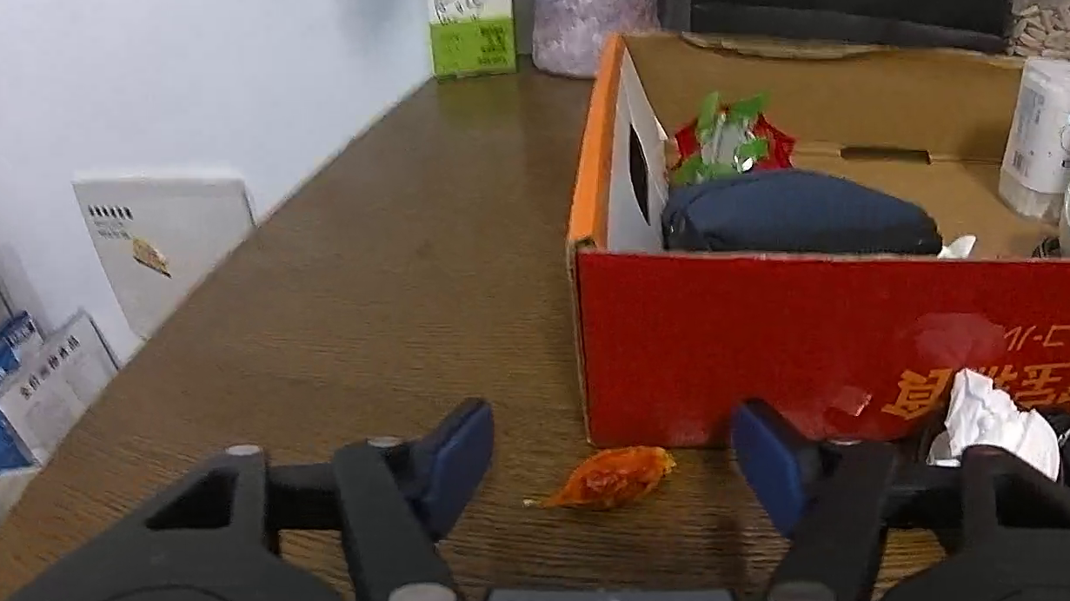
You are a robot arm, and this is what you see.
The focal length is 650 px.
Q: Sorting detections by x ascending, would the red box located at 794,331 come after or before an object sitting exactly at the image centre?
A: after
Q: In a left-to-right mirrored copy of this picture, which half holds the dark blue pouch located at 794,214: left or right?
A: left
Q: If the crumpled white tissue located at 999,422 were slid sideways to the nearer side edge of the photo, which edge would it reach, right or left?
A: right
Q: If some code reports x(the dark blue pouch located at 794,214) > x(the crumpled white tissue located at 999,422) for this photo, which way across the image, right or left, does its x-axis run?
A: left
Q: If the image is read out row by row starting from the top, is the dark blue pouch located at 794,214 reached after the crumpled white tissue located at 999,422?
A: no
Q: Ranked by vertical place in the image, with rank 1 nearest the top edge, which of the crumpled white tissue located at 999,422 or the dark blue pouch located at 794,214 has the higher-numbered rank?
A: the crumpled white tissue
